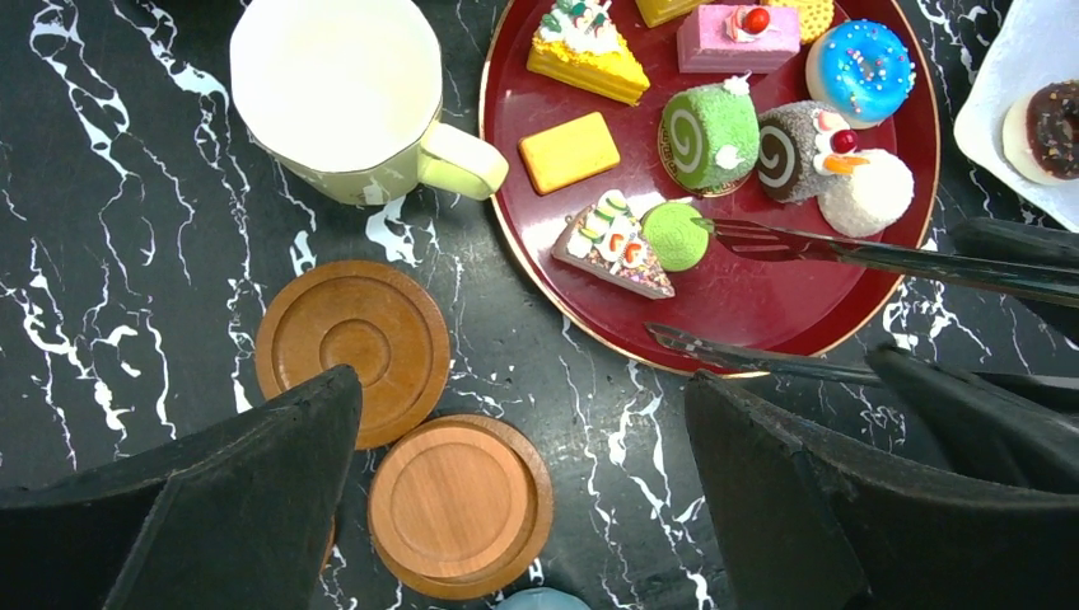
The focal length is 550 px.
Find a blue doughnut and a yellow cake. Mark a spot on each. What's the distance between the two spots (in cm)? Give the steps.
Blue doughnut: at (863, 56), depth ≈ 34.6 cm
Yellow cake: at (578, 54), depth ≈ 31.2 cm
Difference across the image ≈ 18.5 cm
Depth difference = 34.6 - 31.2 = 3.4 cm
Straight-line distance = √(difference across the image² + depth difference²) = √(18.5² + 3.4²) = 18.8 cm
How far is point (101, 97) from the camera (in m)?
0.307
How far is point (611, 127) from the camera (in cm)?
34.7
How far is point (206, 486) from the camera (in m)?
0.078
